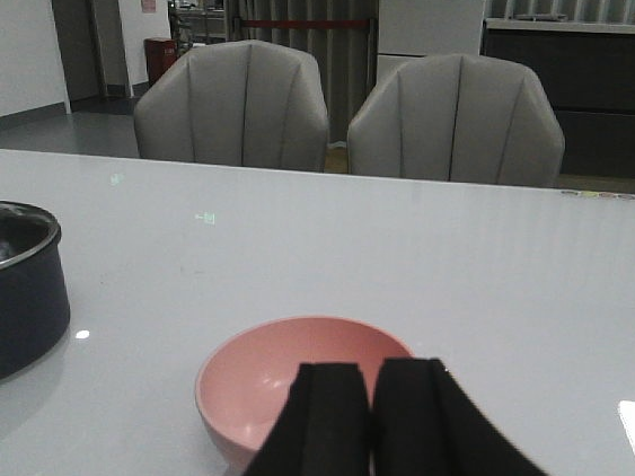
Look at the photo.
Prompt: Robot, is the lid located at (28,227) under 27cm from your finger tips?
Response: No

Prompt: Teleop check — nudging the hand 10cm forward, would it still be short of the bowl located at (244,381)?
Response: Yes

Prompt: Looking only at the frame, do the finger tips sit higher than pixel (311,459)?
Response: Yes

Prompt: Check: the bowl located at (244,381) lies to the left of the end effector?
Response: Yes

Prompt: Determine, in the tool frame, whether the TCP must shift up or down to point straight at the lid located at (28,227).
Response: Down

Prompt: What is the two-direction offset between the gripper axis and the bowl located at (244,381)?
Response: Left 8.0cm and down 14.0cm

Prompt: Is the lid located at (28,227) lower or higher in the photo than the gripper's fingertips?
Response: Higher

